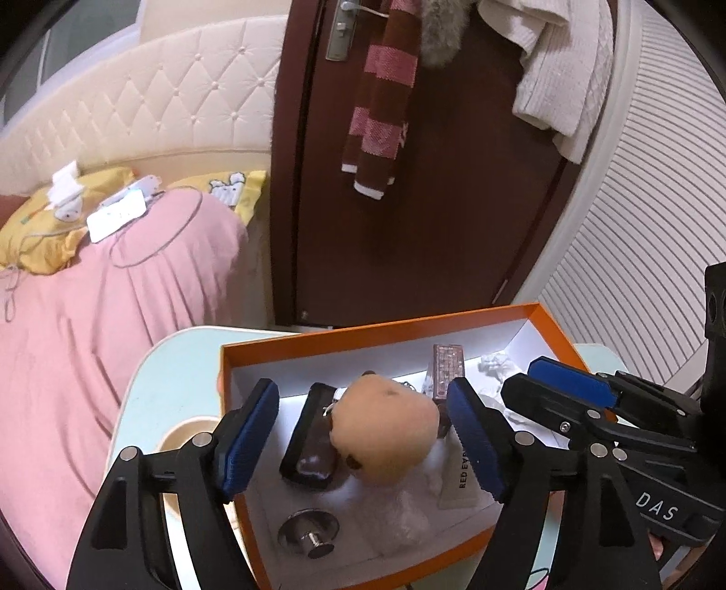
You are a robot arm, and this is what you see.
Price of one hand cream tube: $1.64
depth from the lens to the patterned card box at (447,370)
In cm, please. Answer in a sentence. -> From where the picture was taken, the patterned card box at (447,370) is about 15.8 cm away.
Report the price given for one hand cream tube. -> $1.64
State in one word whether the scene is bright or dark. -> Bright
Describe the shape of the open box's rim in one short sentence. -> The rim of the open box is rectangular.
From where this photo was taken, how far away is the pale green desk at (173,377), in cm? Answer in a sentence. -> The pale green desk at (173,377) appears at a camera distance of 17.1 cm.
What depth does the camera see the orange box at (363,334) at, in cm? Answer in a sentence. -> From the lens, the orange box at (363,334) is about 15.3 cm away.
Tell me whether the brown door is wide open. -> No, it is closed.
